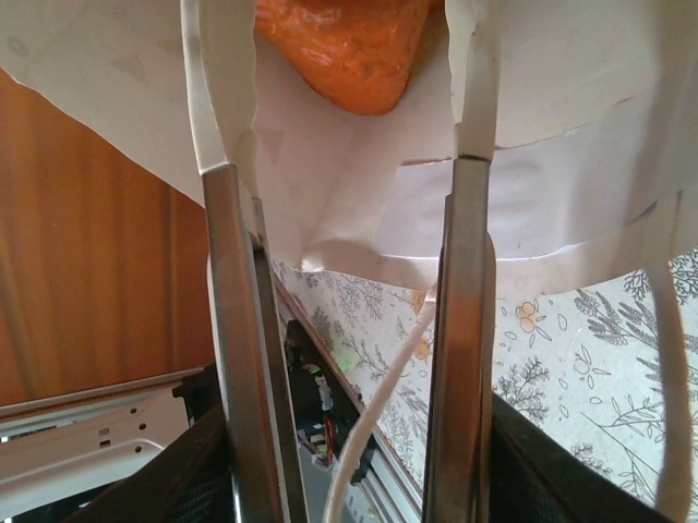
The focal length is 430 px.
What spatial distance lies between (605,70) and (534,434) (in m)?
0.180

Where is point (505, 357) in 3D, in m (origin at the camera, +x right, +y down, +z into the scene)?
(0.096, 0.057, 0.262)

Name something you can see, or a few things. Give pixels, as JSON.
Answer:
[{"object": "orange wedge", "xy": [344, 60]}]

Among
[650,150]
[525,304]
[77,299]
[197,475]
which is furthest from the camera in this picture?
[77,299]

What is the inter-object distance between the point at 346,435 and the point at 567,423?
0.262 meters

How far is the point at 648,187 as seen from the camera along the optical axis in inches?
6.98

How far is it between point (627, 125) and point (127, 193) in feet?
1.880

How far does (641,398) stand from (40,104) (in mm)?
606

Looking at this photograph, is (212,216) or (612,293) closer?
(212,216)

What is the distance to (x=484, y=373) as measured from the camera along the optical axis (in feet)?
0.235

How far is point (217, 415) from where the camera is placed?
76mm

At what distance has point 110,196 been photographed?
56.0 cm

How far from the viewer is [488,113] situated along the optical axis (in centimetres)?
8.2

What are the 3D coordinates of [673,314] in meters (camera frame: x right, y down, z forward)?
(0.139, 0.021, 0.180)

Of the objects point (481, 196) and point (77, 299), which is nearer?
point (481, 196)

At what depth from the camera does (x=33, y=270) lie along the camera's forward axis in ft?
1.842

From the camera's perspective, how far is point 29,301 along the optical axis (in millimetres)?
580

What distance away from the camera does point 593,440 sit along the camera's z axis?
216 mm
